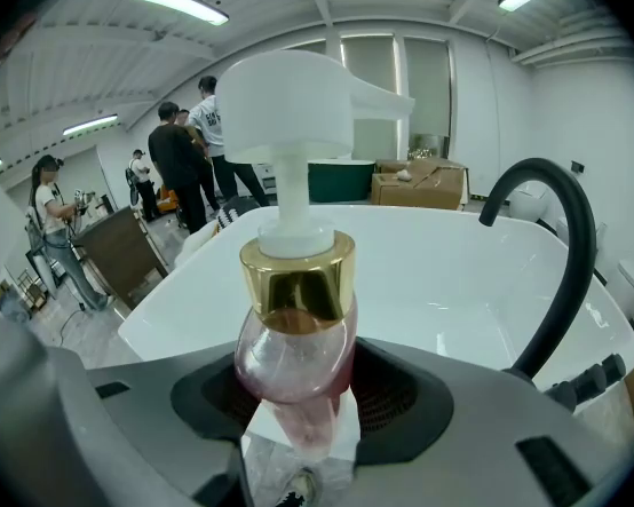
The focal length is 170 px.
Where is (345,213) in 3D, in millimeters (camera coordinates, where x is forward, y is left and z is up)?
(616, -102, 146)

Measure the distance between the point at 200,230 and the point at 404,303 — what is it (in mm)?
1420

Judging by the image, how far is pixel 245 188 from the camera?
7.874 feet

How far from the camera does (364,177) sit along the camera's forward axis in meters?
1.99

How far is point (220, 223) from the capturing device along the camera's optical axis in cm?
90.7

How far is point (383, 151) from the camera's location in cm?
220.3

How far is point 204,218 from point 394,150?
103.78 inches

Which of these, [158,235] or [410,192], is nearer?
[410,192]

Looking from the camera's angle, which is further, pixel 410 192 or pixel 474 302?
pixel 410 192

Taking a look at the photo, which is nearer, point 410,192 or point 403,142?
point 410,192

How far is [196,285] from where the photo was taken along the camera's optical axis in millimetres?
379

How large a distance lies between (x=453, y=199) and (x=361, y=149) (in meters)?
1.59

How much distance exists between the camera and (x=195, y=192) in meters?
1.50

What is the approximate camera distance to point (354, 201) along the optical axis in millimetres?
2172

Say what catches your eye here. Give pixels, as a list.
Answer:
- clear pink pump bottle (294, 349)

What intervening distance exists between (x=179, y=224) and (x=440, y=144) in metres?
3.97

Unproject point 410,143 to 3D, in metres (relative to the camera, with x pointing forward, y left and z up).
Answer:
(2.060, -1.331, 1.574)

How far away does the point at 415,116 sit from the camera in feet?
5.92
